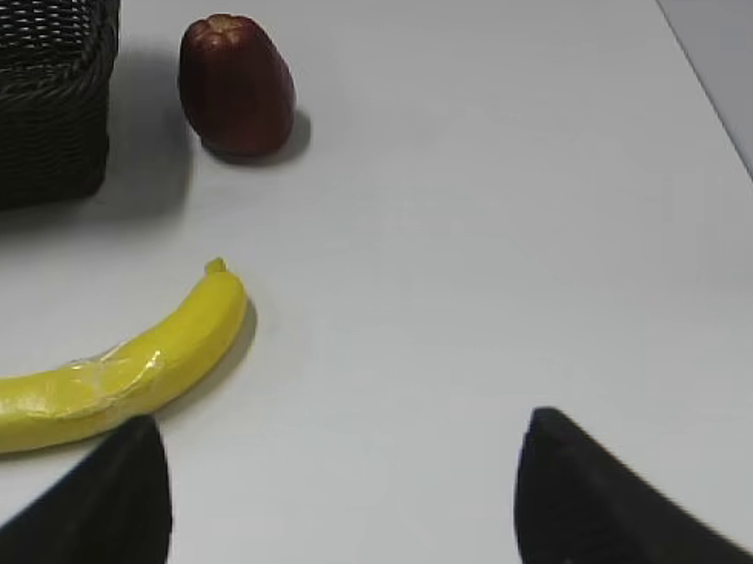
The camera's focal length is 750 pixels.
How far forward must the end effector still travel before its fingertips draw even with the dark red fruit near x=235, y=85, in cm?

40.1 cm

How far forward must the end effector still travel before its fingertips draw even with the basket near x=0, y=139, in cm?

34.3 cm

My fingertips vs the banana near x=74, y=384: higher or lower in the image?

lower

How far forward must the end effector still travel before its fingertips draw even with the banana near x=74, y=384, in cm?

23.1 cm

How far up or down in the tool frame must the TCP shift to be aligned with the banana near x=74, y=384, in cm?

down 11.2 cm

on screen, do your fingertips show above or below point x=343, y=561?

above

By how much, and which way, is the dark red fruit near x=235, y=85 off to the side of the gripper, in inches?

left 2.5 in

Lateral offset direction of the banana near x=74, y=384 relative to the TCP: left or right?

left

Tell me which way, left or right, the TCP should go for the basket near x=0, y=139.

left

